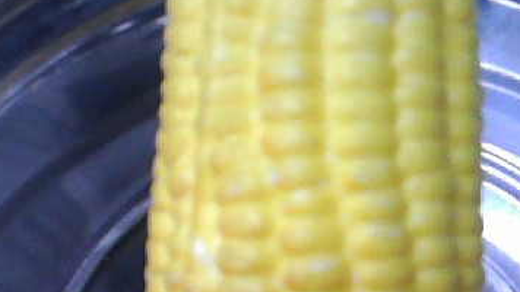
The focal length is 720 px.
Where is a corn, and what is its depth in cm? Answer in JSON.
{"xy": [316, 278], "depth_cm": 8.0}
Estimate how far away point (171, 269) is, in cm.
8.6
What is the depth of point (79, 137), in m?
0.212
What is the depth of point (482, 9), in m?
0.203
